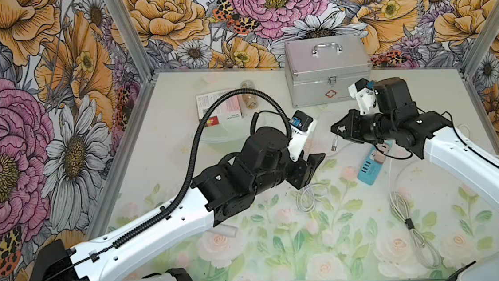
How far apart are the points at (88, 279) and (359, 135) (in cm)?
53.6
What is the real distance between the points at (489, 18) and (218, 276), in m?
1.105
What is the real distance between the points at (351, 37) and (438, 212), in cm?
59.9
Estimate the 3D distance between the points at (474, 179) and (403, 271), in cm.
41.0
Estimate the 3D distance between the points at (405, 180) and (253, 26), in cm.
67.7
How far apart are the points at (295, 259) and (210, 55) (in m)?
0.748
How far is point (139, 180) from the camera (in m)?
0.964
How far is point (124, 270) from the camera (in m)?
0.442
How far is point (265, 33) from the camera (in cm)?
115.3
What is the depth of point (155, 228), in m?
0.467
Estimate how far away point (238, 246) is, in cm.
84.8
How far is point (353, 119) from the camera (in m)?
0.734
